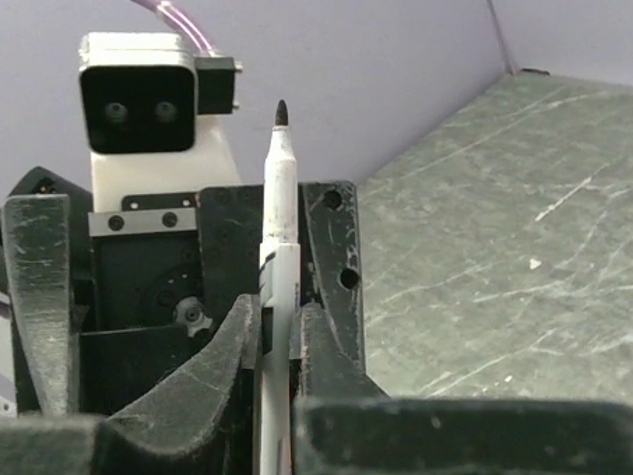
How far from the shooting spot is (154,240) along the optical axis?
0.233 metres

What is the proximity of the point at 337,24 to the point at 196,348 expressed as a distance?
0.654 metres

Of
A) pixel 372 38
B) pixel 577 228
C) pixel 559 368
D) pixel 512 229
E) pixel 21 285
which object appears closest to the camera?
pixel 21 285

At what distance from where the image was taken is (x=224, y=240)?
0.230 m

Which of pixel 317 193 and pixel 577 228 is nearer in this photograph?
pixel 317 193

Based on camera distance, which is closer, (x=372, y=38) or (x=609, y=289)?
(x=609, y=289)

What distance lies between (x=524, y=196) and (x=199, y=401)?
25.41 inches

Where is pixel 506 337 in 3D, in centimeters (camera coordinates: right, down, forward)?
(16.9, 8.9, 54.0)

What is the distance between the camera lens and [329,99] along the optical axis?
0.821m

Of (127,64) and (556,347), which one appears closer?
(127,64)

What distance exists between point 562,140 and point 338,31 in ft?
1.029

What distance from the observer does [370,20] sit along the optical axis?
0.810m

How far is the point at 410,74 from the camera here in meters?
0.864

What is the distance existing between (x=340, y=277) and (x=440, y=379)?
355mm

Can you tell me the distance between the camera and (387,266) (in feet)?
2.281

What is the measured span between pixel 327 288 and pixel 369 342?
0.413 m

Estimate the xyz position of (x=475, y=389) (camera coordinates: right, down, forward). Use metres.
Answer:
(0.135, 0.128, 0.513)

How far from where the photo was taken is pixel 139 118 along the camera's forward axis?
9.00 inches

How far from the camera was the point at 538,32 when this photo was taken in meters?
0.839

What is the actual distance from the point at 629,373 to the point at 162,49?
416 millimetres

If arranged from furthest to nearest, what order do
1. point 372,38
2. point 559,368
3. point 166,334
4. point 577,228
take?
point 372,38 > point 577,228 > point 559,368 > point 166,334

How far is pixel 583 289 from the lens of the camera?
0.540 meters

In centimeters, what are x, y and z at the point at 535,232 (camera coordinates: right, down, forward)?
(22.4, -0.5, 62.2)
